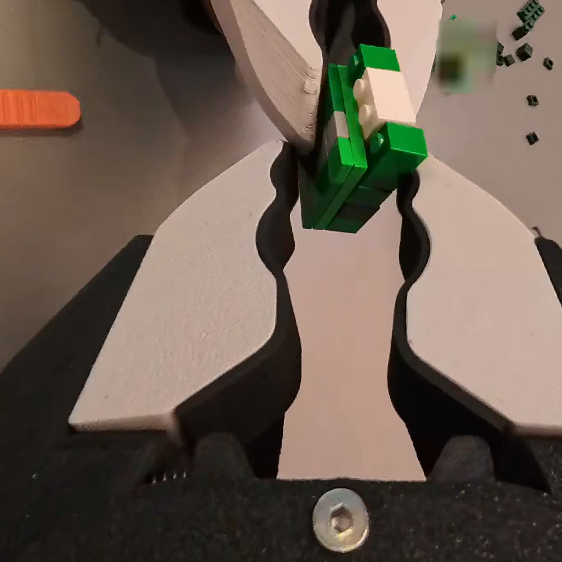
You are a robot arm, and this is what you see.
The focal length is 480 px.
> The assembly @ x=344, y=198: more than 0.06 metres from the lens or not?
Yep
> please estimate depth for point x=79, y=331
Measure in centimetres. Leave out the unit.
8.1
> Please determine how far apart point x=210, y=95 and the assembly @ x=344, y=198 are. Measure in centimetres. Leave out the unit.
14.7
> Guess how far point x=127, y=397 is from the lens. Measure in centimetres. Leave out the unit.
7.3
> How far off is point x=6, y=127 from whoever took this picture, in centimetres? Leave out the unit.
19.9
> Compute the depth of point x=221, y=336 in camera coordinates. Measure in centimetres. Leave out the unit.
7.8
